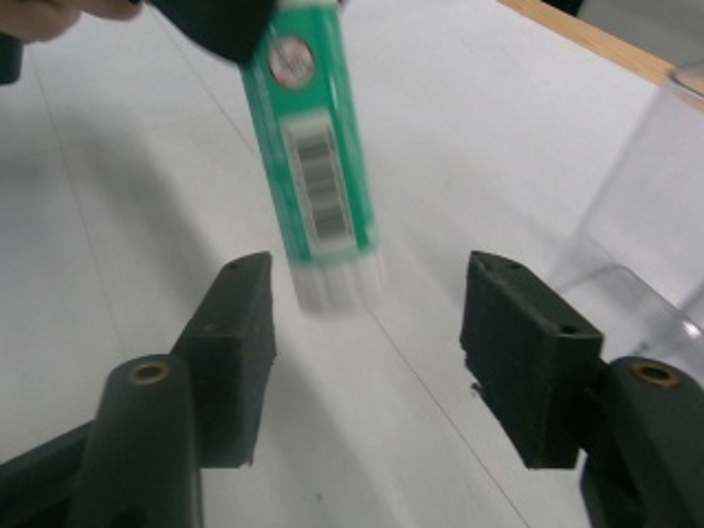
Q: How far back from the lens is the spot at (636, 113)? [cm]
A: That's 32.5 cm.
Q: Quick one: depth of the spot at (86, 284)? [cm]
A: Its depth is about 19.1 cm.
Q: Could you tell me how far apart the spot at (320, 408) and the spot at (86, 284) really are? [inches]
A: ~4.3 in
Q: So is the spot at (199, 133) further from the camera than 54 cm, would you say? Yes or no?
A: no
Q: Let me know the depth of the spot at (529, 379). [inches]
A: It's roughly 3.3 in from the lens.
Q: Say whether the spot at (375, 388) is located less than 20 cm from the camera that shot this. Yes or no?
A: yes
